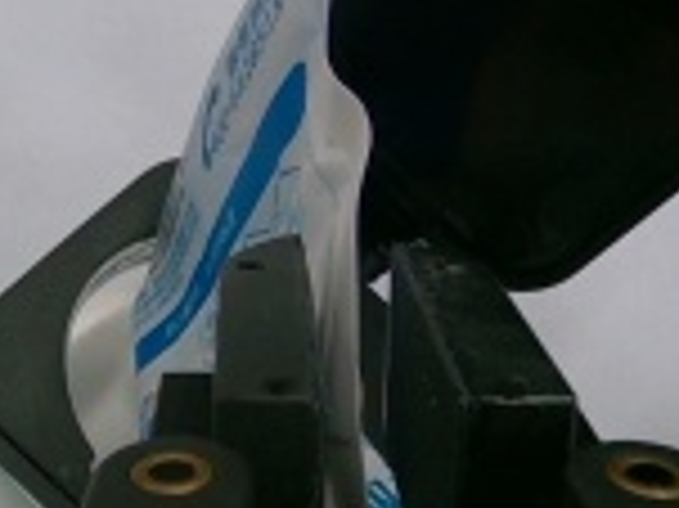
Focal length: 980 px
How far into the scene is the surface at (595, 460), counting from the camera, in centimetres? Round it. About 8 cm.
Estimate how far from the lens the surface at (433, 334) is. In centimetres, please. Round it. About 9 cm.
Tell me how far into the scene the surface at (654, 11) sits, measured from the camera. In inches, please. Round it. About 6 in.
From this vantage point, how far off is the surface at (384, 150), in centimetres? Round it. About 19 cm.
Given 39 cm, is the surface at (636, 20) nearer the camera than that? Yes.
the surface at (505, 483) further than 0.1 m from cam No.
